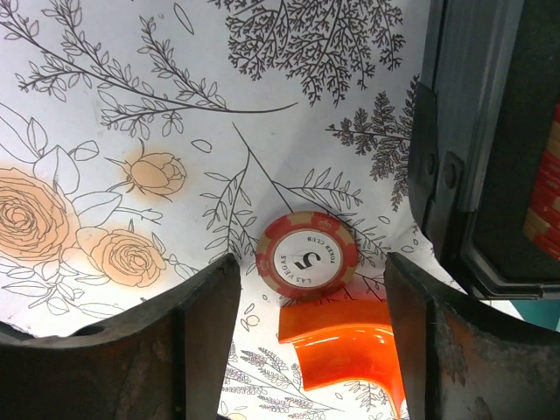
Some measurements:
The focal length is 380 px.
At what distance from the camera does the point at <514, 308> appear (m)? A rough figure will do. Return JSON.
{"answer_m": 0.15}
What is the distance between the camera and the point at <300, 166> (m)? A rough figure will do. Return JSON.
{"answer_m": 0.13}
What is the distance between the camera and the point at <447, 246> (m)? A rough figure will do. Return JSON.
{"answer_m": 0.09}
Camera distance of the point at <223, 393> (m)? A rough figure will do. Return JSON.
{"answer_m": 0.19}
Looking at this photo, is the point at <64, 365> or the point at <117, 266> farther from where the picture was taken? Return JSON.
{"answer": "point at <117, 266>"}
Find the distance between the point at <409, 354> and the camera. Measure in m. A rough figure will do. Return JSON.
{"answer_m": 0.11}
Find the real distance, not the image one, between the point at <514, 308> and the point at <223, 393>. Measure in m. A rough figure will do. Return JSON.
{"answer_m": 0.14}
